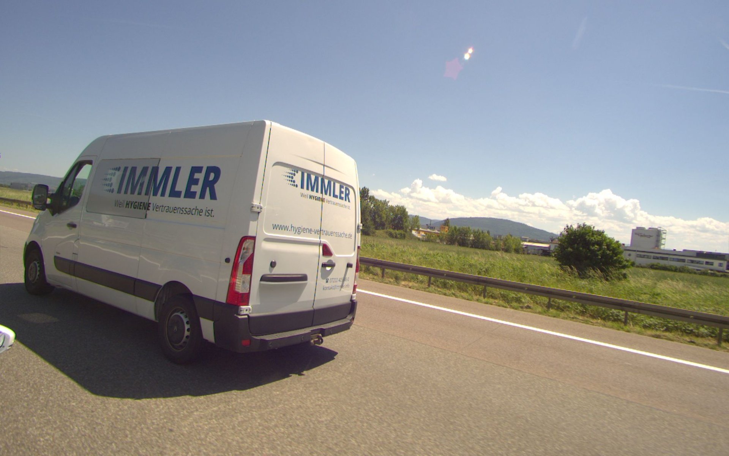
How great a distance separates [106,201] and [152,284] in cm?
167

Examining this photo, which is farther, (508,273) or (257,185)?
(508,273)

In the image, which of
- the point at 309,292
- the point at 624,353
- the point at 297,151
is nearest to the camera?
the point at 309,292

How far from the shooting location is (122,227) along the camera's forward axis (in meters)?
4.38

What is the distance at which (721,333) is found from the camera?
35.3 ft

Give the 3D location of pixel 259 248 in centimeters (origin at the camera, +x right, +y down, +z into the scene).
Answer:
(-91, 9, 320)

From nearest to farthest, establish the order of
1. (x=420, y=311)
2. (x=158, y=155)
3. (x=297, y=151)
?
(x=297, y=151)
(x=158, y=155)
(x=420, y=311)

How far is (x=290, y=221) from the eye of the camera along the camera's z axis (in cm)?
309

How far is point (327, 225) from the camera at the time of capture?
9.61 feet

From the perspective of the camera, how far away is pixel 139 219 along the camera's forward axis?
13.9 feet

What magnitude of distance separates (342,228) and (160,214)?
2217 mm

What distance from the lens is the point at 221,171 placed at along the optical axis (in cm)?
365

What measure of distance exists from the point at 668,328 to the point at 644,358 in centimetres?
603

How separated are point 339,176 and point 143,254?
8.37 ft

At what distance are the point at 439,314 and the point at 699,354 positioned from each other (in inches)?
224

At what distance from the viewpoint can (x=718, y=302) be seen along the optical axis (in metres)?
12.7

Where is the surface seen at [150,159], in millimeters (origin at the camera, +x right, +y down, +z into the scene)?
(-2501, -874, 4340)

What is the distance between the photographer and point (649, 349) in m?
7.95

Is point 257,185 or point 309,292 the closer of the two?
point 309,292

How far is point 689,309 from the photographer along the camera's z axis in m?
11.9

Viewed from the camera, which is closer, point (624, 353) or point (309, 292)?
point (309, 292)

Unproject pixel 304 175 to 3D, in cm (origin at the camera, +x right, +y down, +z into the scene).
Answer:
(-52, -50, 312)

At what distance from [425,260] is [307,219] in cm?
1499
